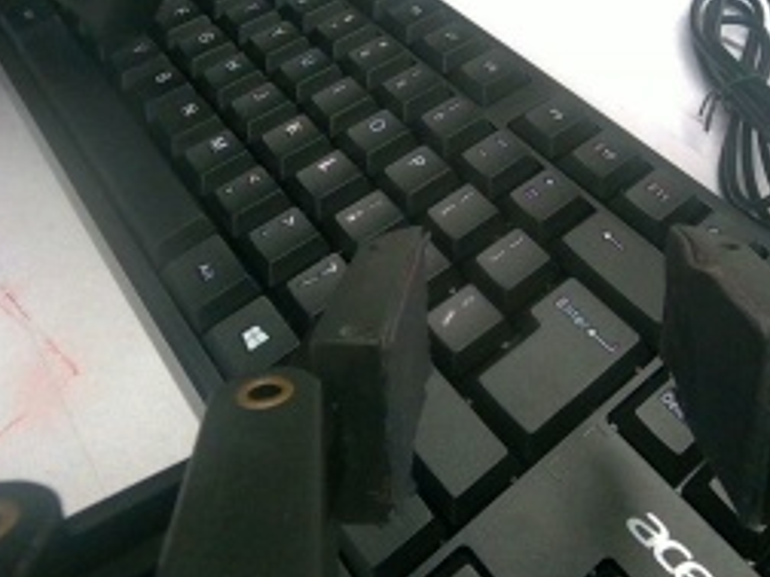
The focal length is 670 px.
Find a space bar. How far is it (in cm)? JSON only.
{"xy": [163, 215], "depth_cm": 17.0}
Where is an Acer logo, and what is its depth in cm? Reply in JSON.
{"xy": [643, 526], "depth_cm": 12.5}
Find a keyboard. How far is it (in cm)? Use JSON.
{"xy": [310, 114], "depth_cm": 19.4}
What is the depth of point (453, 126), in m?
0.182
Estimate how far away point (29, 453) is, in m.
0.151
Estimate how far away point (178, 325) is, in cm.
15.4
